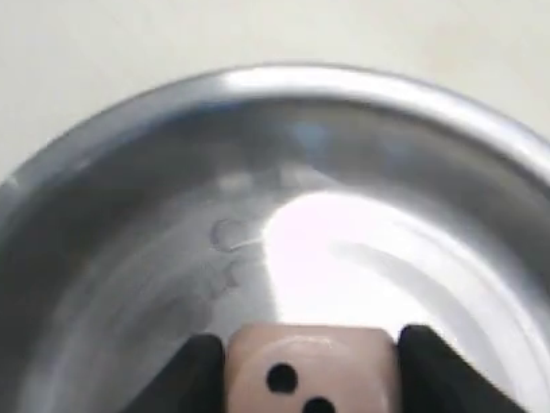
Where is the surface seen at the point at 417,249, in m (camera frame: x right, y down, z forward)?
(0.038, 0.012, 0.179)

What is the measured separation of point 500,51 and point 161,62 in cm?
9.8

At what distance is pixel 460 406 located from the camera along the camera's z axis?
0.086 metres

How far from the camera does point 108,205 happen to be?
167mm

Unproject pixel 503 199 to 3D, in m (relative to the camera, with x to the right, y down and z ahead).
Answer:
(0.054, -0.002, 0.157)

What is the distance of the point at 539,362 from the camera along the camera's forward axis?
169mm

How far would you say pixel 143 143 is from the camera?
0.154 metres

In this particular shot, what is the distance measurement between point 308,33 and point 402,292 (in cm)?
7.9

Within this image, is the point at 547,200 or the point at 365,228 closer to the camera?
the point at 547,200

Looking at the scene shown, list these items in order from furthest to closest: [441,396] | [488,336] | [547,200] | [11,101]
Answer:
1. [11,101]
2. [488,336]
3. [547,200]
4. [441,396]

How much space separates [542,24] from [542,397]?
0.102 meters

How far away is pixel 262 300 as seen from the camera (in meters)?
0.181

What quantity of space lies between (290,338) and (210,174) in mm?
76

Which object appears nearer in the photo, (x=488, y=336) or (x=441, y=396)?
(x=441, y=396)

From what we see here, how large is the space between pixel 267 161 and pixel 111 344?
65 mm

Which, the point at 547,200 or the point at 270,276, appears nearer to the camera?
the point at 547,200

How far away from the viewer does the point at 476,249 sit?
17.5 centimetres

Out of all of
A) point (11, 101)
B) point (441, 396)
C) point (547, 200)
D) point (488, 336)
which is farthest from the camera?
point (11, 101)

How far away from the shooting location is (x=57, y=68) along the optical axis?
201 millimetres

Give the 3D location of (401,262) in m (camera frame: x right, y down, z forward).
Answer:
(0.034, 0.015, 0.179)

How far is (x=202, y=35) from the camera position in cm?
19.8

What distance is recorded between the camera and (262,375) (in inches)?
4.24

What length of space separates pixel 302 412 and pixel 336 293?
0.075 m
